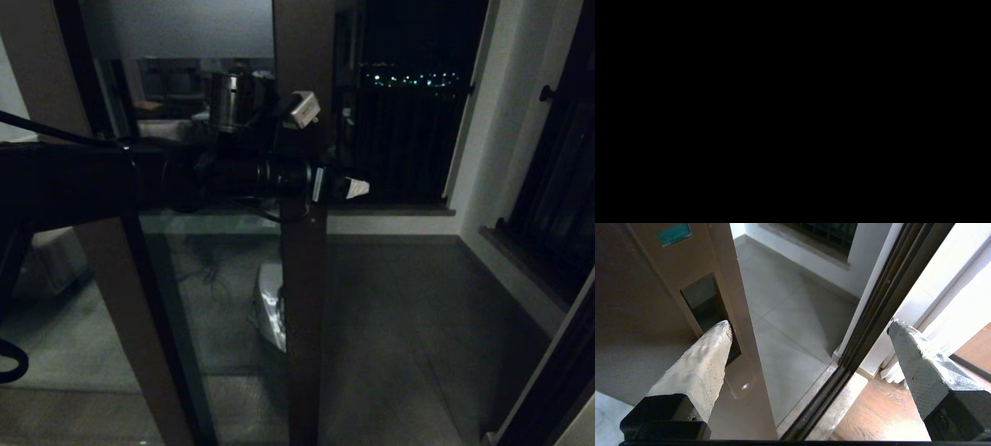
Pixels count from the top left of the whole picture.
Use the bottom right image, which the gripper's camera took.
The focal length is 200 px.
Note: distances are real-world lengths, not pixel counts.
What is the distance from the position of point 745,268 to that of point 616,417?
4.257ft

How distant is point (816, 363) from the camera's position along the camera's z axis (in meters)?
1.31

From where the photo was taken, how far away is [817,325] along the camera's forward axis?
1456 millimetres

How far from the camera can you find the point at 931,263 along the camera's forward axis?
0.59m

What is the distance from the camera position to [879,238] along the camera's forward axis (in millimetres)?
1165

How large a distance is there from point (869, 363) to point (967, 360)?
0.70m

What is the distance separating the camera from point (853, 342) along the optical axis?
1022 millimetres

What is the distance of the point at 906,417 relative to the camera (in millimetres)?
1146

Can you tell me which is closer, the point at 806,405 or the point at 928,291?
the point at 928,291

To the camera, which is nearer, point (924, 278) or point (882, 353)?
point (924, 278)

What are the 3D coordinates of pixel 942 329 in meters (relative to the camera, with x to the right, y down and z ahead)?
(0.573, -0.032, 0.766)

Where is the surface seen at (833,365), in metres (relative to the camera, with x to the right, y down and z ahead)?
(0.261, 0.181, 1.321)

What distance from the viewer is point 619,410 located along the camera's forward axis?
42.11 inches

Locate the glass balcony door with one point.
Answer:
[687,260]

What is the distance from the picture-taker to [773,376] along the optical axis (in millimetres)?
1237

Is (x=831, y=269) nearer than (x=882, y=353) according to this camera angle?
No

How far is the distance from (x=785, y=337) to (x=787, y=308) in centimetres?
24.5

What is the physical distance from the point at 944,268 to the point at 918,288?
0.10 m
